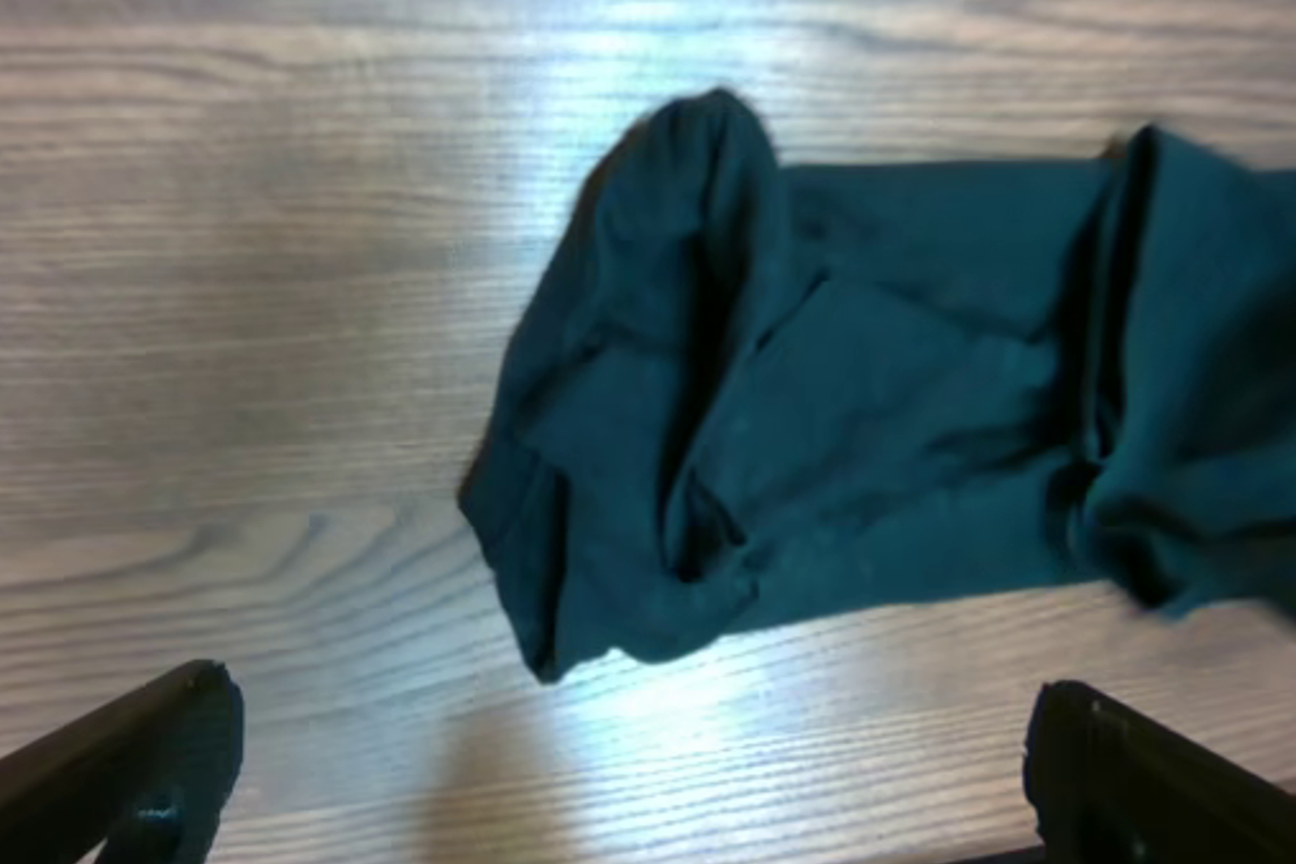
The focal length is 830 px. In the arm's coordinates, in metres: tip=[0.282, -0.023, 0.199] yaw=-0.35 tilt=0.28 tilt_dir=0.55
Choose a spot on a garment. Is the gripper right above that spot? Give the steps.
Garment: at (895, 384)
Going straight down, the gripper lands at: (532, 375)
Offset right in the picture ≈ 0.134 m
Offset up in the picture ≈ -0.005 m
Picture right, in the arm's axes = (cos(yaw), sin(yaw)) = (cos(-0.35), sin(-0.35)) = (0.939, -0.343)
Picture up, in the arm's axes = (-sin(yaw), cos(yaw)) = (0.343, 0.939)
Move = offset right × picture right + offset up × picture up = 0.134 × (0.939, -0.343) + (-0.005) × (0.343, 0.939) = (0.124, -0.051) m
Target = tip + move = (0.282, -0.023) + (0.124, -0.051) = (0.406, -0.074) m
Distance to move = √(0.124² + (-0.051)²) = 0.134 m
Lined up (within 0.02 m)? 0.134 ≥ 0.02, so no
